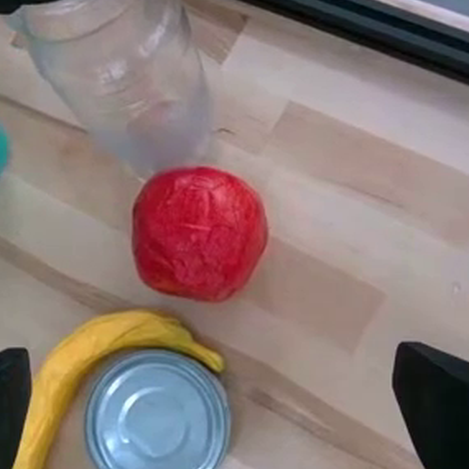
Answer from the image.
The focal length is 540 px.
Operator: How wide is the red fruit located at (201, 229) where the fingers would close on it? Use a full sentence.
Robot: The true width of the red fruit located at (201, 229) is 7.2 cm.
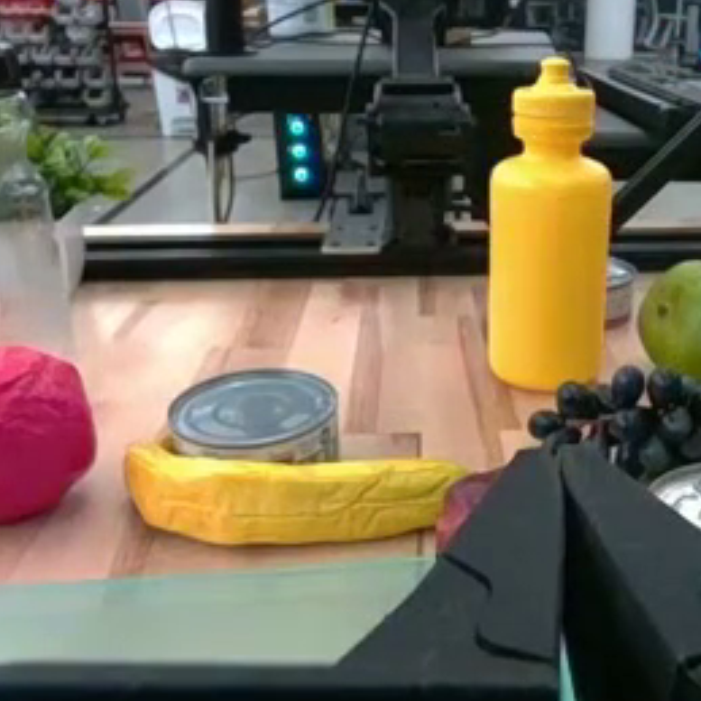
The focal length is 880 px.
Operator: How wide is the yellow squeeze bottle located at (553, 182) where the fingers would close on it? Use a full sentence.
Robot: The true width of the yellow squeeze bottle located at (553, 182) is 7.0 cm.
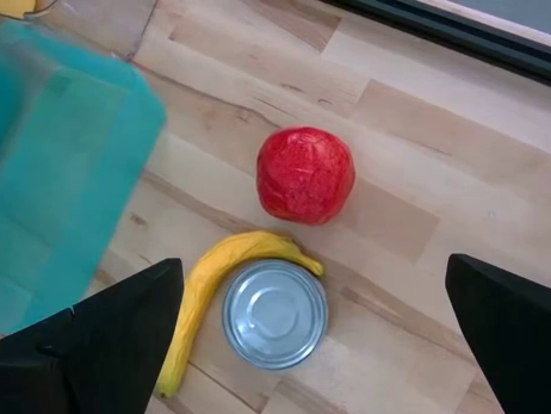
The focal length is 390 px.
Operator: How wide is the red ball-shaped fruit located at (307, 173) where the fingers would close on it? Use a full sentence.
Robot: The true width of the red ball-shaped fruit located at (307, 173) is 7.2 cm.
